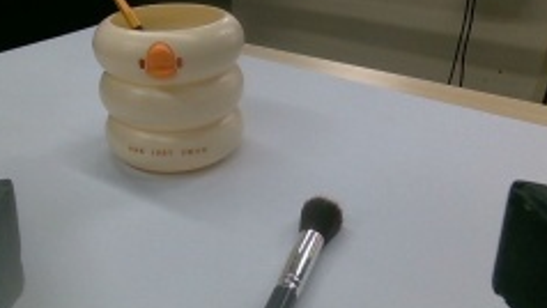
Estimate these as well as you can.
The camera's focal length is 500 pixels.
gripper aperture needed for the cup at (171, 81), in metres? Approximately 0.097 m.
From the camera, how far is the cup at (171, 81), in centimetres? Roughly 30.8 cm from the viewpoint.
